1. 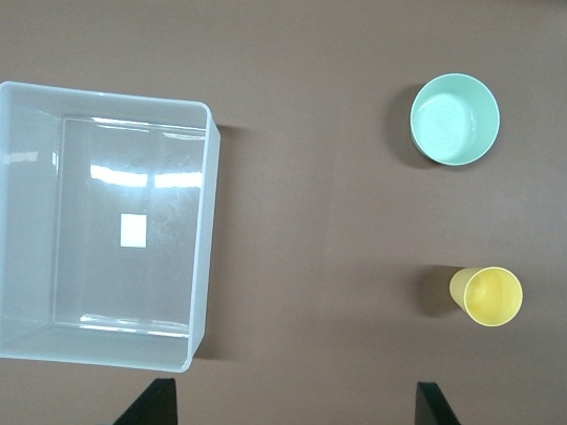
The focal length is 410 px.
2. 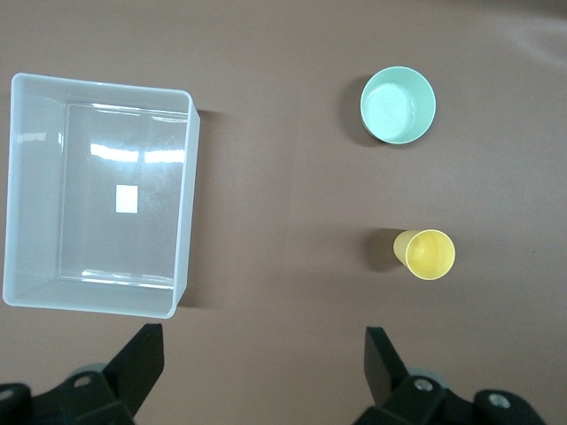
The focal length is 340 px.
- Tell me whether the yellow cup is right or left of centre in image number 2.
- right
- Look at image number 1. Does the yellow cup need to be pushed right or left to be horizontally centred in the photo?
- left
